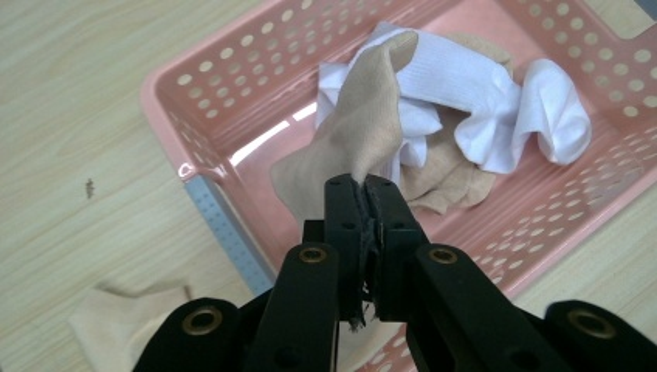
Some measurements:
Is it the grey strip at (225, 228) or the surface at (530, 110) that's closer to the camera?
A) the surface at (530, 110)
B) the grey strip at (225, 228)

B) the grey strip at (225, 228)

How much extra depth does the surface at (228, 112) have over the surface at (530, 259)?
A) 82 mm
B) 173 mm
C) 38 mm

A) 82 mm

What's the 3D distance the surface at (228, 112) to the grey strip at (225, 228)?
A) 14 mm
B) 119 mm
C) 58 mm
D) 28 mm

B) 119 mm

